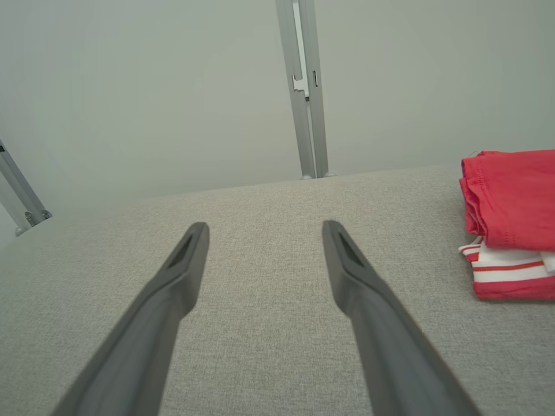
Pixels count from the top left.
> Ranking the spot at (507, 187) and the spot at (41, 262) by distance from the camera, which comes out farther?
the spot at (41, 262)
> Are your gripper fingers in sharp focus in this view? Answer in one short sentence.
No, the gripper fingers look blurred.
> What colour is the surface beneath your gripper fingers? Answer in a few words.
Light grey
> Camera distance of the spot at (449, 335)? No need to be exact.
222mm
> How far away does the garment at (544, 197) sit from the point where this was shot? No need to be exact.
257mm
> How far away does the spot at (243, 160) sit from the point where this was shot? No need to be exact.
807mm
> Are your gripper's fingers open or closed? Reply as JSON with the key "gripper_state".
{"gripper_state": "open"}
